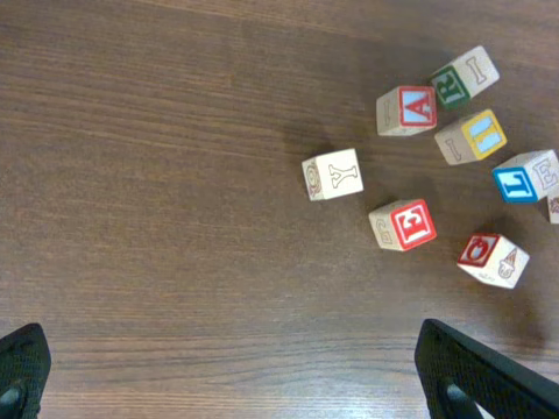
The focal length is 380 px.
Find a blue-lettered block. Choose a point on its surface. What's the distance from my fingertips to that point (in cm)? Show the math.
Where the fingertips would meet: pixel (231, 344), depth ≈ 9.5 cm
Blue-lettered block: pixel (528, 176), depth ≈ 28.7 cm
Ahead = object depth - fingertip depth = 28.7 - 9.5 = 19.2 cm
Right of the fingertips ≈ 22.5 cm
Down from the fingertips ≈ -6.0 cm
Distance = √(ahead² + right² + down²) = √(19.2² + 22.5² + (-6.0)²) = 30.2 cm
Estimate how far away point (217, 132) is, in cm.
28.0
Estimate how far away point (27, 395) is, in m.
0.09
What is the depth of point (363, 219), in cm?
29.7
